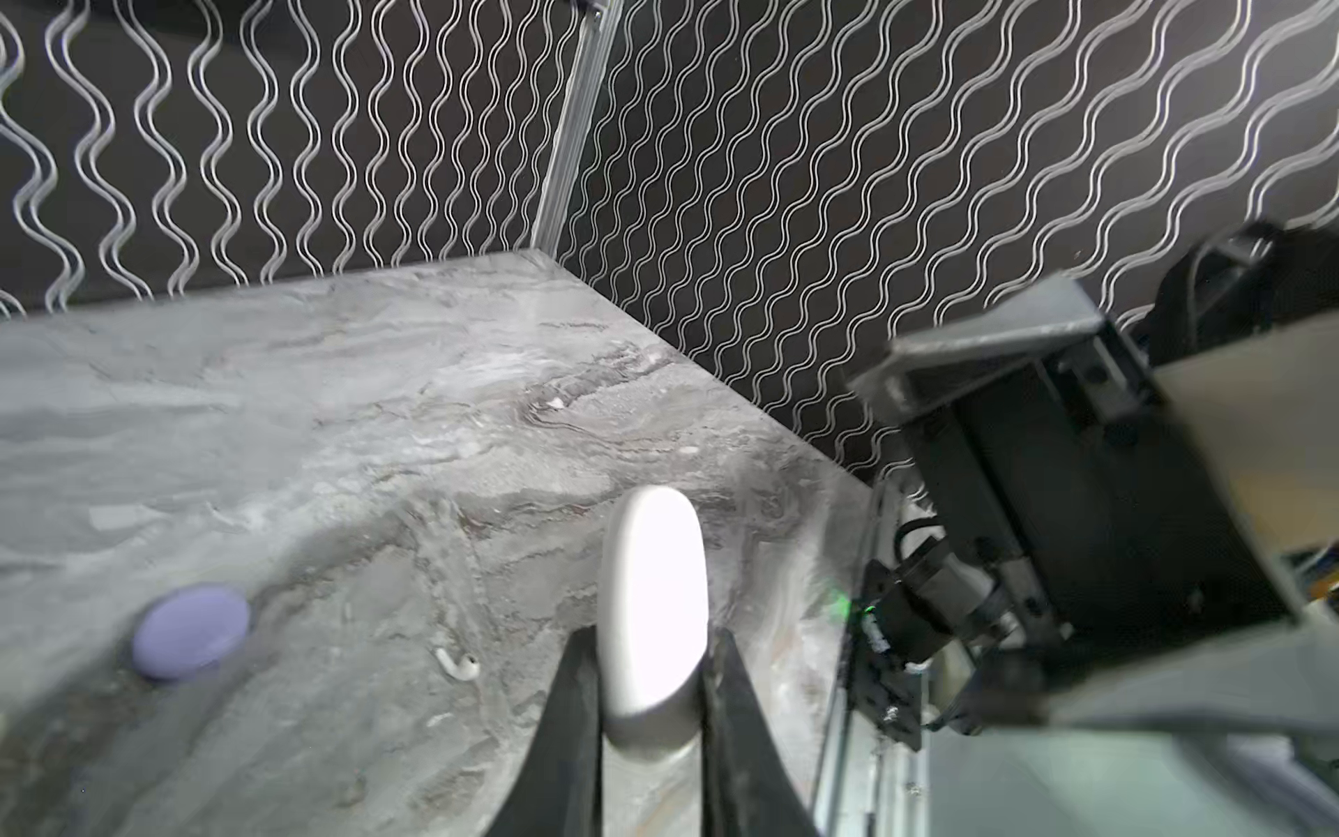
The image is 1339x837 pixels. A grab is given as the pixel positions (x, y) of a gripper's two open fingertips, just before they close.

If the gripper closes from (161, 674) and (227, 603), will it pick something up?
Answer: No

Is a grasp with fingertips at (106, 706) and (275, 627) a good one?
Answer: No

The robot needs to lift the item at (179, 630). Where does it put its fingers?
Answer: [[103, 674], [269, 605]]

